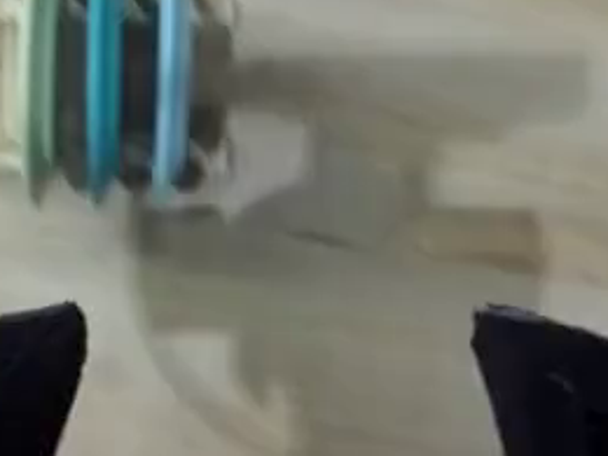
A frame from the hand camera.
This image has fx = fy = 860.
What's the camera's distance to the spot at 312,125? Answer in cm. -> Roughly 41.5 cm from the viewpoint.
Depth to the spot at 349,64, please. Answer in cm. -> Around 41.4 cm.
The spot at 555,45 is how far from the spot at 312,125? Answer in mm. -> 122 mm
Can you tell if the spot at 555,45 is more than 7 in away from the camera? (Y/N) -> Y.
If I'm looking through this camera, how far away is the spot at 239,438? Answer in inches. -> Somewhere near 16.6 in.
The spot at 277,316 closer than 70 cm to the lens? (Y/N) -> Y.
